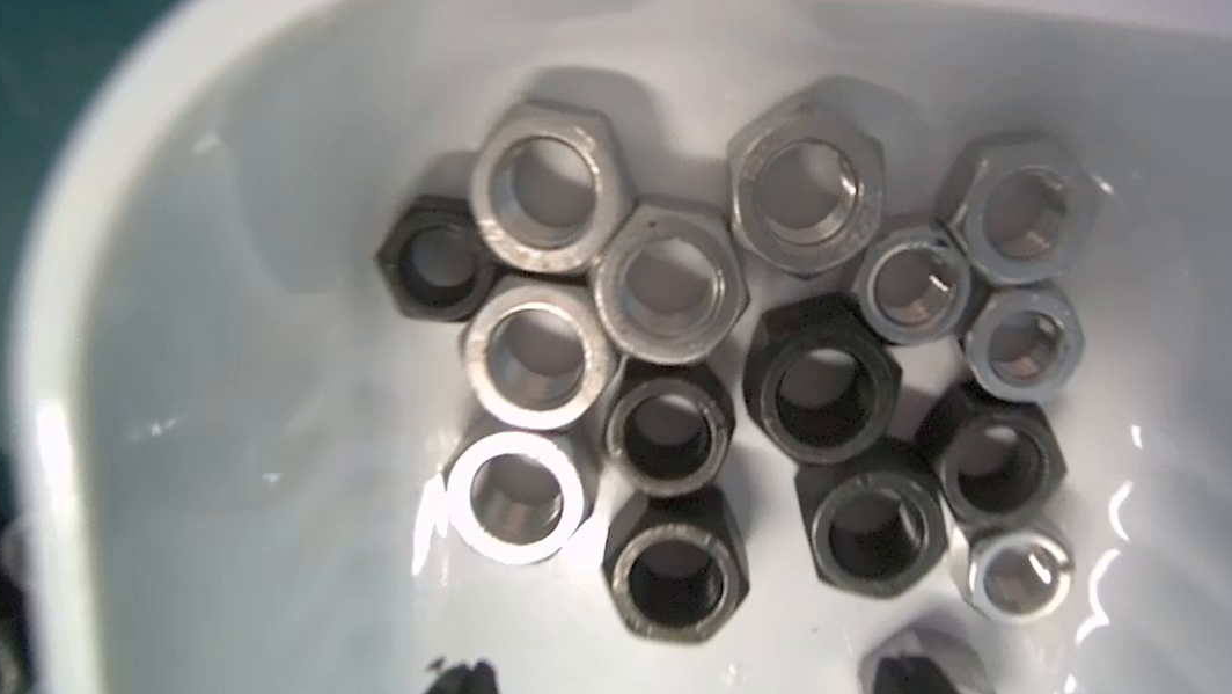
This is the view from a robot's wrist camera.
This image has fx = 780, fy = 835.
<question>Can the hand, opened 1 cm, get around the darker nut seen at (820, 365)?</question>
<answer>No.</answer>
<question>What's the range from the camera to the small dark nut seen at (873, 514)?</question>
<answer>14.0 cm.</answer>
